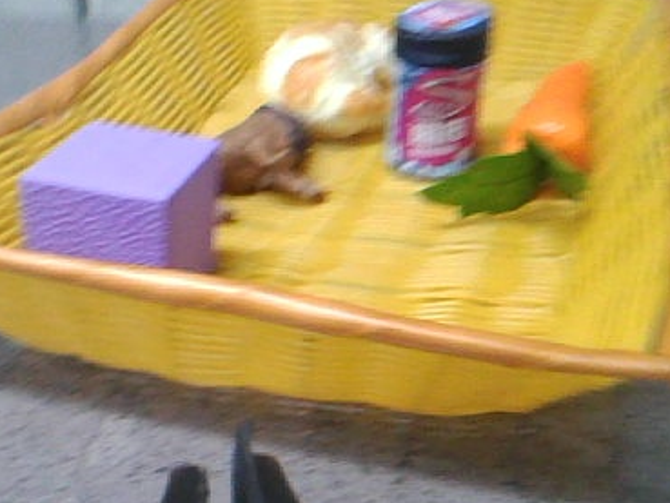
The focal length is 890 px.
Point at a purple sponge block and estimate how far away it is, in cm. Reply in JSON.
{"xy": [126, 193], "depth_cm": 32.3}
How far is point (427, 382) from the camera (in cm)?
27.7
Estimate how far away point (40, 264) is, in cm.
28.4
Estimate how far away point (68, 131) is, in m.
0.45
